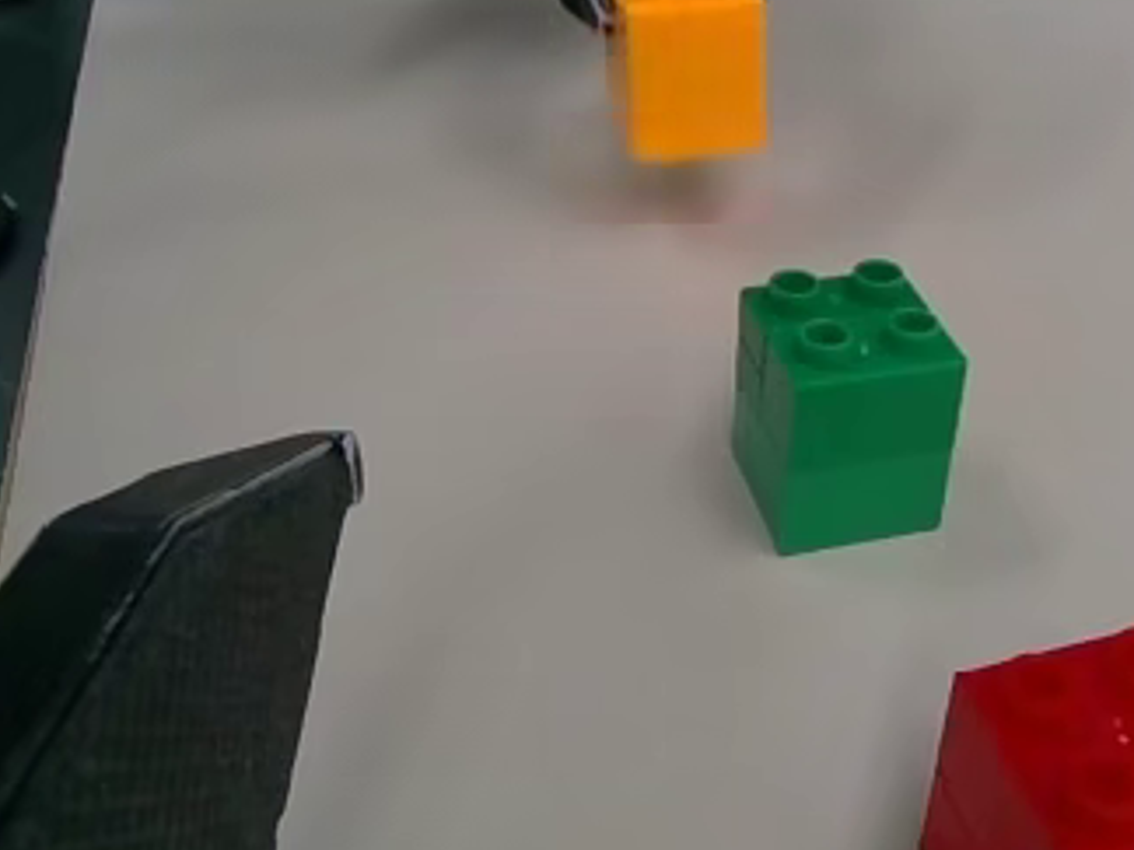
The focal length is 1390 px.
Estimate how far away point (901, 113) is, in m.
0.38
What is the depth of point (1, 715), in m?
0.06
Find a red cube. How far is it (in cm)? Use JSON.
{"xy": [1111, 820], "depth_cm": 14.8}
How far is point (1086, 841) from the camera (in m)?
0.15
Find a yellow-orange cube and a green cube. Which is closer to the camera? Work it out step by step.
Yellow-orange cube: pixel (691, 8), depth: about 28.5 cm
Green cube: pixel (848, 365), depth: about 22.0 cm
Depths: 22.0 < 28.5
Answer: green cube
